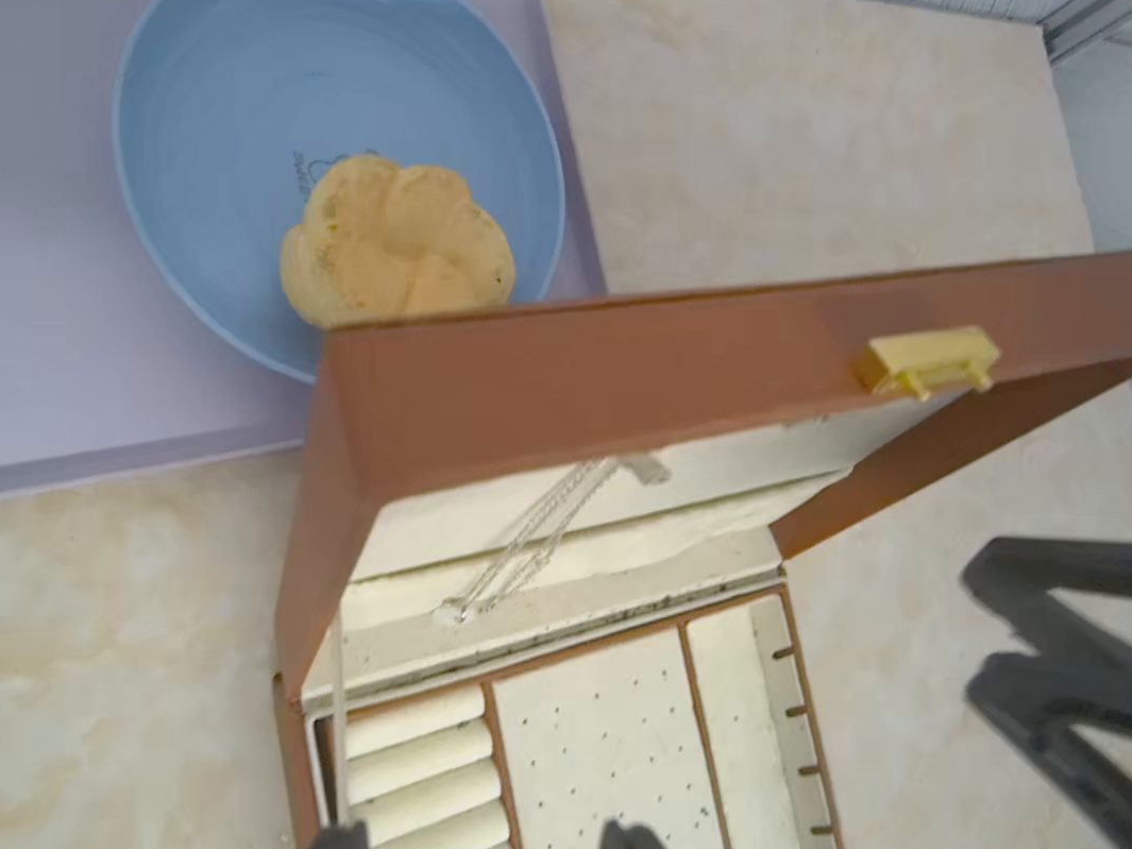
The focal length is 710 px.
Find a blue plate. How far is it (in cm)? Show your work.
Position in the image: (307, 50)
Edges: (129, 213), (523, 72)
Size in pixels = √((523 − 129)² + (213 − 72)²) = 418 px
Physical size ≈ 19.3 cm
Depth = focal length × physical size ÷ size in pixels = 710 × 19.3 ÷ 418 = 32.8 cm
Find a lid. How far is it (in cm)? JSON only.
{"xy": [726, 409], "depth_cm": 12.8}
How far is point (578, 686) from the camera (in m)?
0.276
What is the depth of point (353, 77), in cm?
33.7
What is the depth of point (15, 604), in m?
0.264
